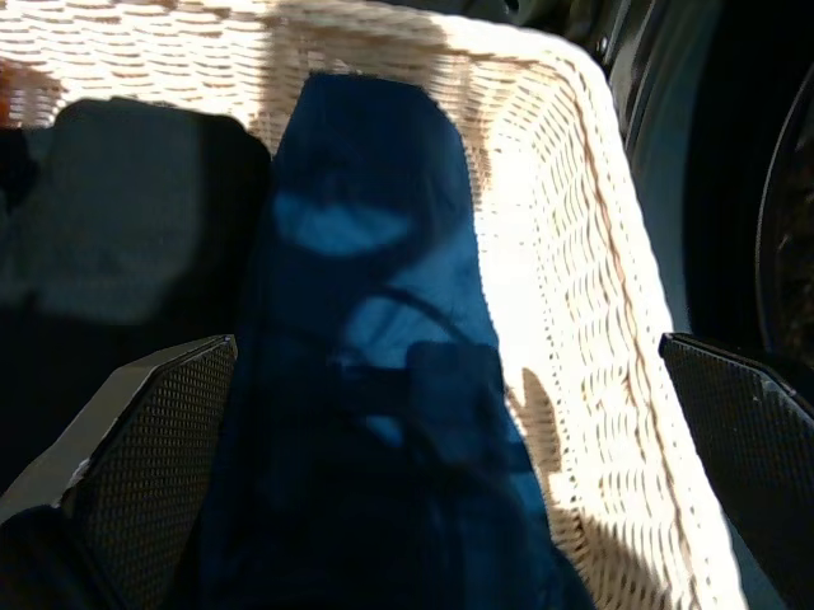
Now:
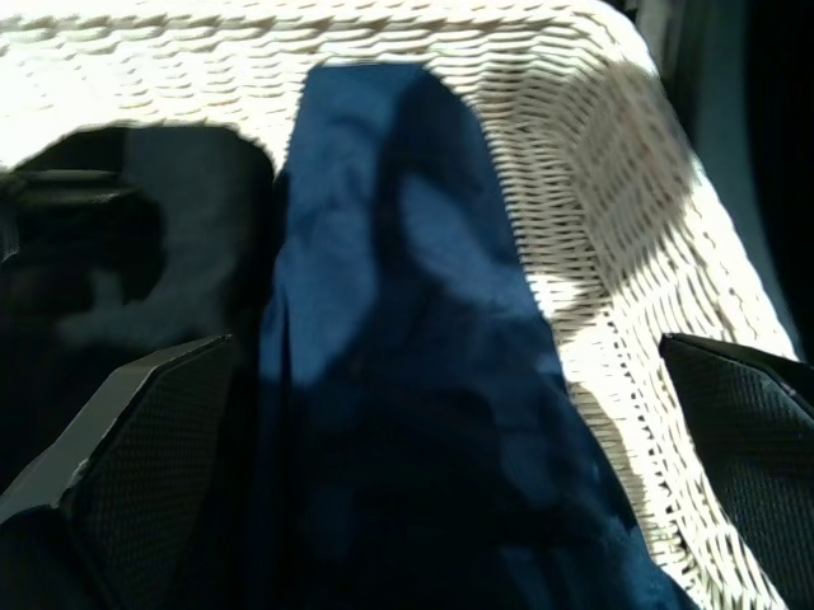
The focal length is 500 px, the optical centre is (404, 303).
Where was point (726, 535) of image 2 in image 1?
[614, 523]
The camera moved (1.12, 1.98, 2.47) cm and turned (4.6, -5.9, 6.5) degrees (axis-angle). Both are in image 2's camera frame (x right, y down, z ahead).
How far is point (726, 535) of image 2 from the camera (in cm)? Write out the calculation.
Match in image 1: (614, 523)
Lens distortion: small
Without the rotation = (614, 523) rotated by (-4.6, 5.9, -6.5) degrees = (716, 555)
Disparity in y = 555 - 535 = 20 px
Pixels from centre = 555 - 303 = 252 px
Depth = (focal length * move down - pixels from centre * move ahead) / disparity = (500 * 1.98 - 252 * 2.47) / 20 = (990 - 622.44) / 20 = 367.56 / 20 = 18.4 cm
